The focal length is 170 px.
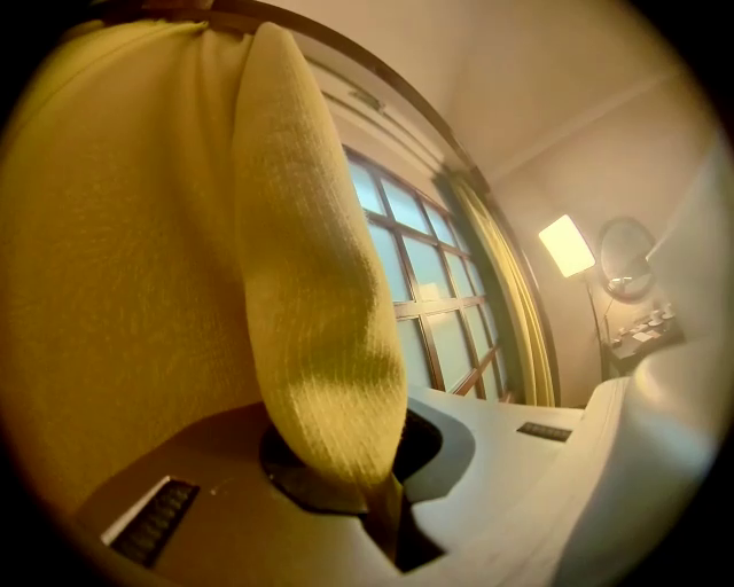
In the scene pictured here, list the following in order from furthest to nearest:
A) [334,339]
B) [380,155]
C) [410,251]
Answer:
[380,155] → [410,251] → [334,339]

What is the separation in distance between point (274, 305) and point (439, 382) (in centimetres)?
43.5

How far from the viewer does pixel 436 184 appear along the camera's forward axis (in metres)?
1.12

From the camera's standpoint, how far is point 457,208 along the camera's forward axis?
43.18 inches

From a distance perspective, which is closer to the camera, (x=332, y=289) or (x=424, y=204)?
(x=332, y=289)

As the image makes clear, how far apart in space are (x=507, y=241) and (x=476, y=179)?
572 mm

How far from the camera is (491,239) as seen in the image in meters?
0.92

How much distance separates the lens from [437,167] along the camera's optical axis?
1.02 meters

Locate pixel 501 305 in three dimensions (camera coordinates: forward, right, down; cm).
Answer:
(88.6, 83.5, 8.4)

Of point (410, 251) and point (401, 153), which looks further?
point (401, 153)

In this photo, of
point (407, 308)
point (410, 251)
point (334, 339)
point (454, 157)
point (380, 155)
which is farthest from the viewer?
point (454, 157)

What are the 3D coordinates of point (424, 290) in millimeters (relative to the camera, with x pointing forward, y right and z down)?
(475, 173, -3)

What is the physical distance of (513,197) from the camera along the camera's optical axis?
1358 millimetres

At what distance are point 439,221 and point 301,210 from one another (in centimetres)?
91.7

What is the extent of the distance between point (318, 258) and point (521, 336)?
1159 millimetres

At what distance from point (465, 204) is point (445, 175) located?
290 millimetres

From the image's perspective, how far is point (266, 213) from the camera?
0.06 m

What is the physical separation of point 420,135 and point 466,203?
53.1 centimetres

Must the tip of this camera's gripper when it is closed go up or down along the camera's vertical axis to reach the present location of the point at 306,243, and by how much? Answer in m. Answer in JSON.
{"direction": "up", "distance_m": 0.073}

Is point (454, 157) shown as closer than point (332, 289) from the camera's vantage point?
No

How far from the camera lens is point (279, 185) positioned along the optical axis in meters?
0.06

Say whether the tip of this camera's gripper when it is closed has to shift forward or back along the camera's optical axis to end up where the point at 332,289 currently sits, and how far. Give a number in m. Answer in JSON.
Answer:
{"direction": "back", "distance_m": 0.043}

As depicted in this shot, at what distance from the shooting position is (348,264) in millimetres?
69

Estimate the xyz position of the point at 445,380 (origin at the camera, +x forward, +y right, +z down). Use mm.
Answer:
(397, 212, 231)

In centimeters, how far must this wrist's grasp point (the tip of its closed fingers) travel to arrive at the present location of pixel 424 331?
33.0

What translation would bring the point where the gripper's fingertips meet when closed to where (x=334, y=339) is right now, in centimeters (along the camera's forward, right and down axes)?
(-4.7, -1.9, -3.5)

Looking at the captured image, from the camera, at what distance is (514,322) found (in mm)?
791
